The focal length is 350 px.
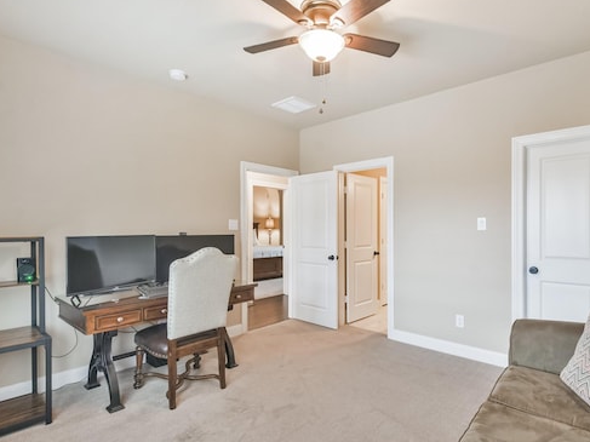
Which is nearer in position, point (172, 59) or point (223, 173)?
point (172, 59)

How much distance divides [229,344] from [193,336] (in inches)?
21.0

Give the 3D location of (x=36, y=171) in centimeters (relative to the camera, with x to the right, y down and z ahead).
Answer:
(-197, -38, 286)

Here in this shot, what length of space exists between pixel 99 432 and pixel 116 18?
2650mm

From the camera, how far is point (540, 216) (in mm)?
2889

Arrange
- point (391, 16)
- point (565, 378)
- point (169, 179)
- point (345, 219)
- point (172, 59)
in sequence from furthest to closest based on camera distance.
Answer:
1. point (345, 219)
2. point (169, 179)
3. point (172, 59)
4. point (391, 16)
5. point (565, 378)

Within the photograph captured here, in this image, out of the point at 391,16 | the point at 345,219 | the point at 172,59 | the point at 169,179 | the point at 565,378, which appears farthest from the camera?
the point at 345,219

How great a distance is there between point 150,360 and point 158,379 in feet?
1.35

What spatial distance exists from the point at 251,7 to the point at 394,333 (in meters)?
3.33

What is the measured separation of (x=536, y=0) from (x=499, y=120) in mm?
1195

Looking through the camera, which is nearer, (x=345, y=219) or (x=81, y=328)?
(x=81, y=328)

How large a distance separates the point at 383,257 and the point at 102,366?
12.7 feet

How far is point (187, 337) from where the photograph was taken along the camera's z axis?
268 cm

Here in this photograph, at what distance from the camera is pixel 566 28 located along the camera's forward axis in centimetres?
228

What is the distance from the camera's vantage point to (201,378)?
2737 mm

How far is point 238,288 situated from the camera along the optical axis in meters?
3.37

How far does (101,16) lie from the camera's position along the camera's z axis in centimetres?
239

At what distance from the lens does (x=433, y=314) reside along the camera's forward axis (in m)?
3.50

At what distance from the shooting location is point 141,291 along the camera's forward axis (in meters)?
2.92

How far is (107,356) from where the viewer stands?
8.59ft

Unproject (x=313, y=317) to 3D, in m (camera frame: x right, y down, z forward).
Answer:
(0.25, 1.27, 4.54)

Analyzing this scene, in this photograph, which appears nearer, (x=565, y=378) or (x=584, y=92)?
(x=565, y=378)

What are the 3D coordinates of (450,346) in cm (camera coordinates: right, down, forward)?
(156, 127, 336)
